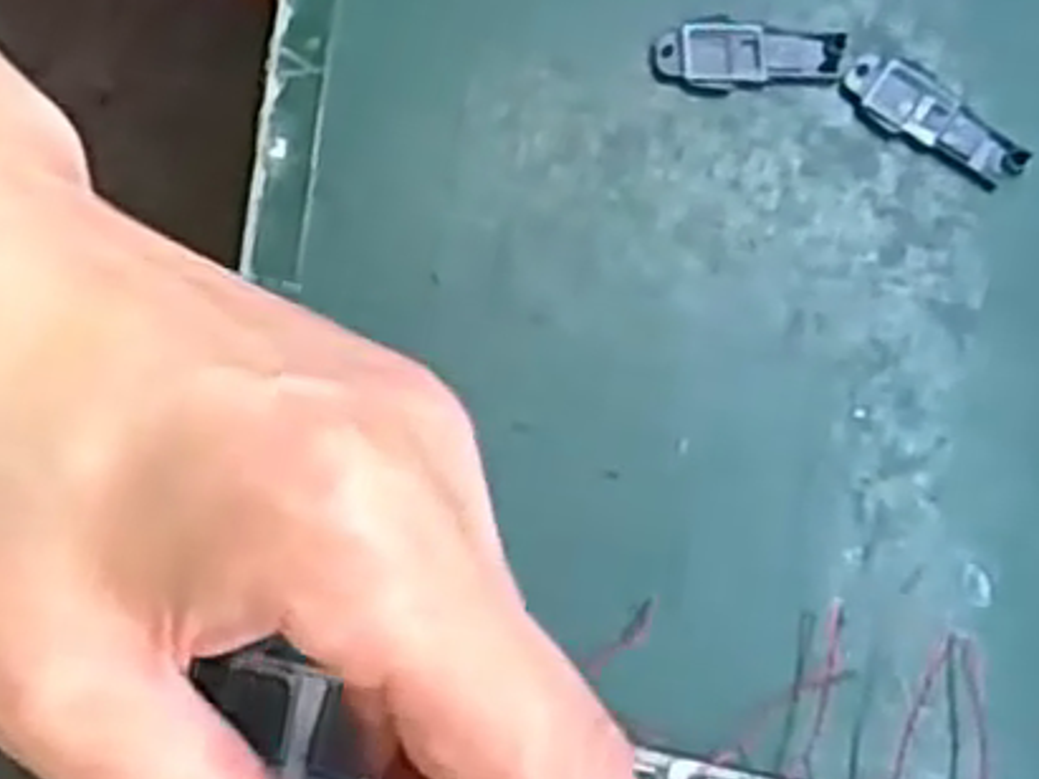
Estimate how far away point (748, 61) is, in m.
0.329
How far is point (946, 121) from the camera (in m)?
0.324
